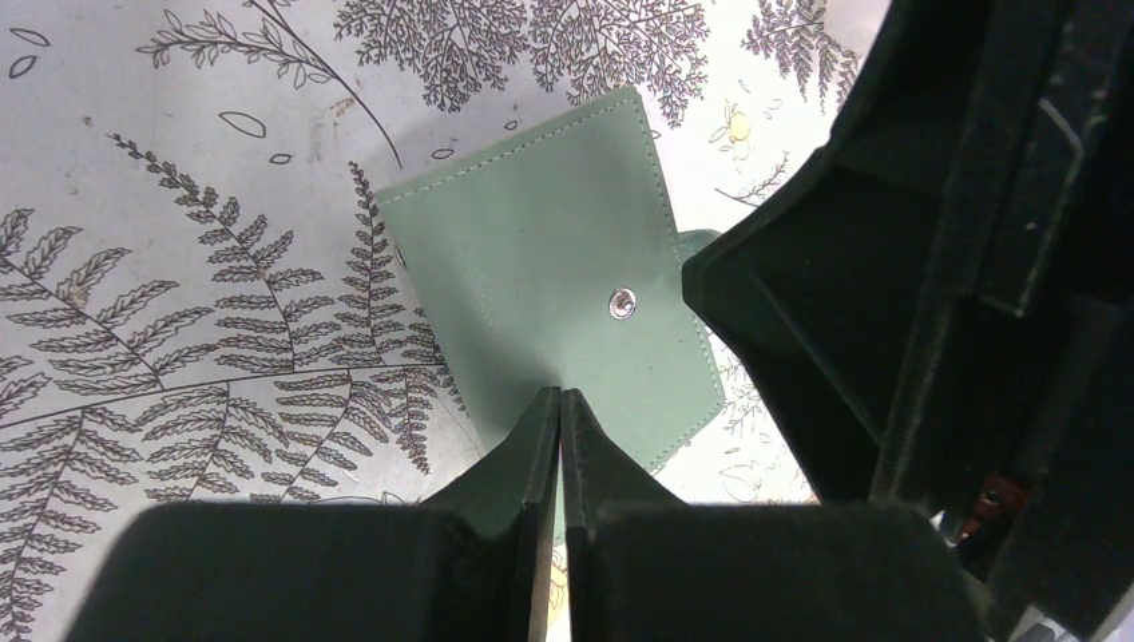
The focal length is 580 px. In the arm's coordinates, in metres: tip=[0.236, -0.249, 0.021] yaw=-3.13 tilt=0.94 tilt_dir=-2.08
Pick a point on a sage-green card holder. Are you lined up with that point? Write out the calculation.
Sage-green card holder: at (532, 230)
Going straight down, the gripper lands at: (561, 399)
Error right in the image ≈ -0.009 m
Error up in the image ≈ 0.042 m
Image right, in the arm's axes = (cos(yaw), sin(yaw)) = (cos(-3.13), sin(-3.13)) = (-1.000, -0.012)
Image up, in the arm's axes = (-sin(yaw), cos(yaw)) = (0.012, -1.000)
Move = error right * image right + error up * image up = -0.009 * (-1.000, -0.012) + 0.042 * (0.012, -1.000) = (0.010, -0.042) m
Target = tip + move = (0.236, -0.249) + (0.010, -0.042) = (0.246, -0.291) m
Distance to move = sqrt(0.010^2 + (-0.042)^2) = 0.043 m
Lined up (within 0.02 m)? 0.043 >= 0.02, so no
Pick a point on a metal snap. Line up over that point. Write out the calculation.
Metal snap: at (623, 301)
Going straight down, the gripper lands at: (561, 399)
Error right in the image ≈ 0.021 m
Error up in the image ≈ 0.025 m
Image right, in the arm's axes = (cos(yaw), sin(yaw)) = (cos(-3.13), sin(-3.13)) = (-1.000, -0.012)
Image up, in the arm's axes = (-sin(yaw), cos(yaw)) = (0.012, -1.000)
Move = error right * image right + error up * image up = 0.021 * (-1.000, -0.012) + 0.025 * (0.012, -1.000) = (-0.021, -0.025) m
Target = tip + move = (0.236, -0.249) + (-0.021, -0.025) = (0.215, -0.274) m
Distance to move = sqrt((-0.021)^2 + (-0.025)^2) = 0.033 m
Lined up before the move (within 0.02 m)? 0.033 >= 0.02, so no
